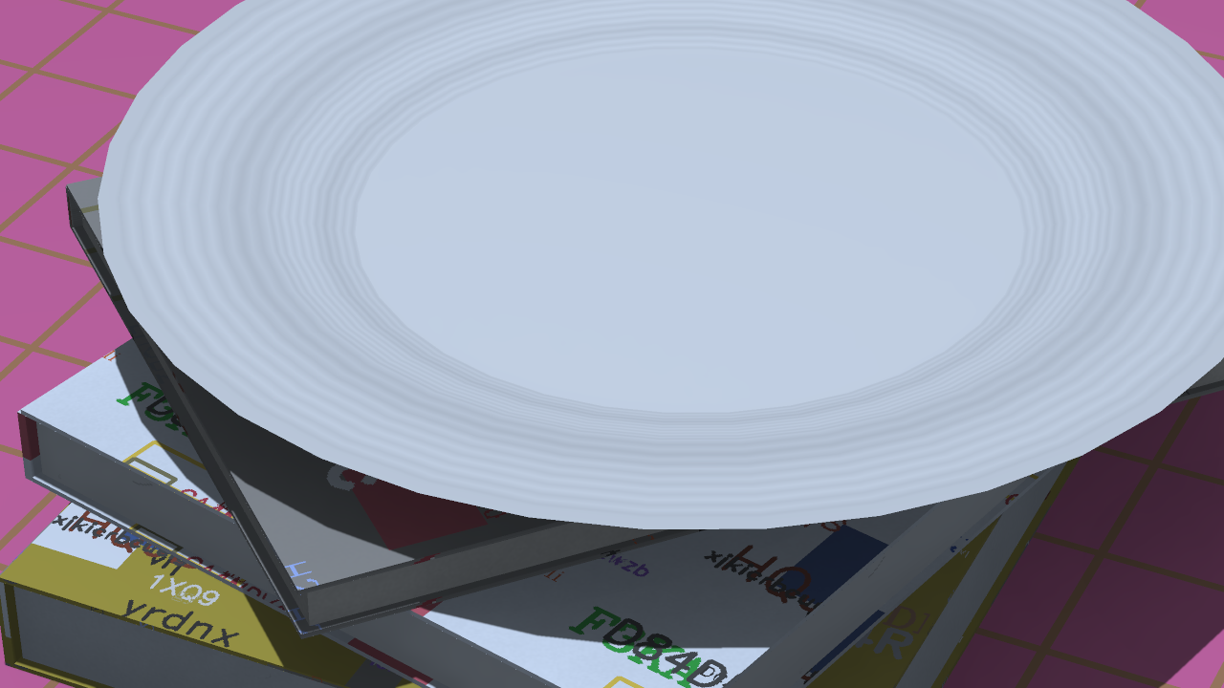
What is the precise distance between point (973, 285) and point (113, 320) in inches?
7.33

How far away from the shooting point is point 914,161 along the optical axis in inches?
26.16

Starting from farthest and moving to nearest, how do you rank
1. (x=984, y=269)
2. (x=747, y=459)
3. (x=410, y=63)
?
(x=410, y=63) > (x=984, y=269) > (x=747, y=459)

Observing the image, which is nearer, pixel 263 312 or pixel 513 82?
pixel 263 312

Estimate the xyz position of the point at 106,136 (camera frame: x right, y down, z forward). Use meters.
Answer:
(-0.112, -0.046, 0.770)

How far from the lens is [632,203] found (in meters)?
0.65

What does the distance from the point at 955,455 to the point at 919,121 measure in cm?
12.1

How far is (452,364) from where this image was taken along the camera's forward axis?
0.61m

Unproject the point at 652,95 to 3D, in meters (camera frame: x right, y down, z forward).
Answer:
(0.008, -0.049, 0.685)

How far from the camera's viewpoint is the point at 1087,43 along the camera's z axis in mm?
684

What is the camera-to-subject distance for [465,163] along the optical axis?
664 mm

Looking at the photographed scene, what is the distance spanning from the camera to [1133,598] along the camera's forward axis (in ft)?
2.09

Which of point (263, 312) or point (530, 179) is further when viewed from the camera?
point (530, 179)

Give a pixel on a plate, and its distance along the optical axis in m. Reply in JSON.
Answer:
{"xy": [680, 244], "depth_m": 0.641}

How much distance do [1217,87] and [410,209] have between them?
156mm

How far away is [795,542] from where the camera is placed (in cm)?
59.1

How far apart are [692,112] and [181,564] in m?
0.14

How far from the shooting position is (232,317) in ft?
1.99
